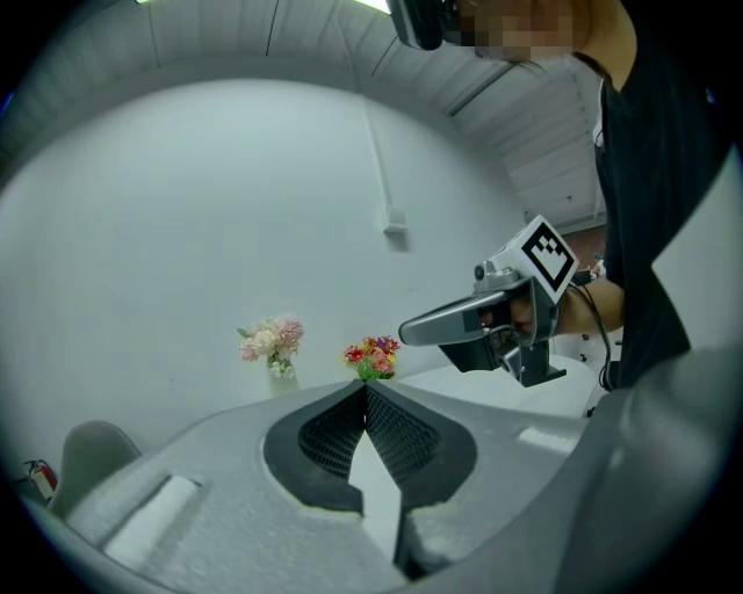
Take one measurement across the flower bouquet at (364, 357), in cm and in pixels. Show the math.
Actual size ≈ 13.6 cm
Opposite edges: (343, 357), (395, 357)
Size in the image = 395 − 343 = 52 px
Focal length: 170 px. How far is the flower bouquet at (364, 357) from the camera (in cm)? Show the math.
Depth = focal length × actual size / size in the image = 170 × 13.6 / 52 = 44.5 cm
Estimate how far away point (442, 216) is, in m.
0.790
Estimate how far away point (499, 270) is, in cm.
15.2
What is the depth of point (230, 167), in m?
0.393
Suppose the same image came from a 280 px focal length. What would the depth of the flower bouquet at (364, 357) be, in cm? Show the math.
Depth = focal length × actual size / size in the image = 280 × 13.6 / 52 = 73.2 cm
